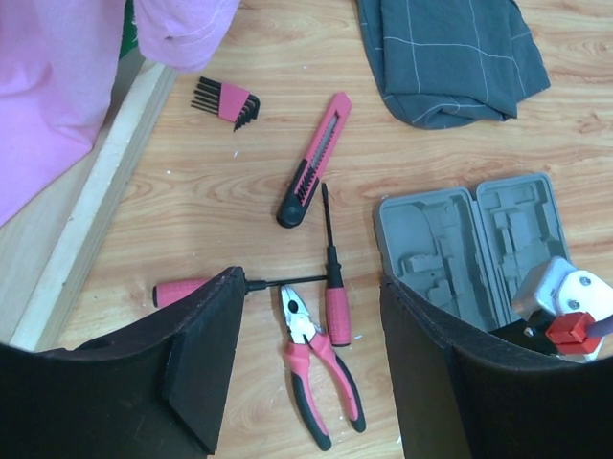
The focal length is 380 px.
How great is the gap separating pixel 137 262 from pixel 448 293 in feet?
1.02

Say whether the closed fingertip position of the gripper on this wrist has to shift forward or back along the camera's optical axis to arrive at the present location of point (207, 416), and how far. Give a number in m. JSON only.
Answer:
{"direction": "back", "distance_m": 0.048}

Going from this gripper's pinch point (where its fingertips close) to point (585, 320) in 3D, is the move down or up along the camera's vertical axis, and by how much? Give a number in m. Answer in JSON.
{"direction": "down", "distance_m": 0.030}

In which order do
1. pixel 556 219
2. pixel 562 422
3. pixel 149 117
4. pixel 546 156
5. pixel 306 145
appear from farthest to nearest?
pixel 546 156 → pixel 556 219 → pixel 306 145 → pixel 149 117 → pixel 562 422

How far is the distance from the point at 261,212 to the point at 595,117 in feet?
1.73

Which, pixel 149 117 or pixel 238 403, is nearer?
pixel 149 117

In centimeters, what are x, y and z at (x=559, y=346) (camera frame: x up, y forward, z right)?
(-6.6, 21.4, 14.3)

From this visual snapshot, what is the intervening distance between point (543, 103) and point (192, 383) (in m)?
0.59

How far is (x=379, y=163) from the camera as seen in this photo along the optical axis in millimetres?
414

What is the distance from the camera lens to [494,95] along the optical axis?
43.7cm

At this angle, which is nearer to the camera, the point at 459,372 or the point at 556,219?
the point at 459,372

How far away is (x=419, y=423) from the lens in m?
0.09

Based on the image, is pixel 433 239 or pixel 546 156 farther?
pixel 546 156

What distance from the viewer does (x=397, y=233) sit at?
0.40m

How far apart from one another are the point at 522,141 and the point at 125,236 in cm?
48.9

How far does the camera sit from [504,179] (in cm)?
43.6

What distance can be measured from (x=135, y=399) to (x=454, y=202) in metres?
0.42

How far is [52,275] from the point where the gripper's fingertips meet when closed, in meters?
0.21

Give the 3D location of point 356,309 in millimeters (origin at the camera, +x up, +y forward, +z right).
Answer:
(-78, 383, 45)

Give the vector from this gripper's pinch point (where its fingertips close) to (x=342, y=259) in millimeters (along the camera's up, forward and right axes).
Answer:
(-9, 236, 31)

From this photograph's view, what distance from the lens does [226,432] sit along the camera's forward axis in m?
0.33

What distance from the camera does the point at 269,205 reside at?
0.37 m

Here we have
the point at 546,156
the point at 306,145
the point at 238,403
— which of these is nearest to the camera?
the point at 238,403

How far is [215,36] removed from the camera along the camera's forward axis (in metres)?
0.19

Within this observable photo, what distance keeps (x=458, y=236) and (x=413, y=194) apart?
8.4cm

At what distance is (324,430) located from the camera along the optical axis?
13.45 inches

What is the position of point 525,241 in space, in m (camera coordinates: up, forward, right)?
(-0.010, 0.446, 0.256)
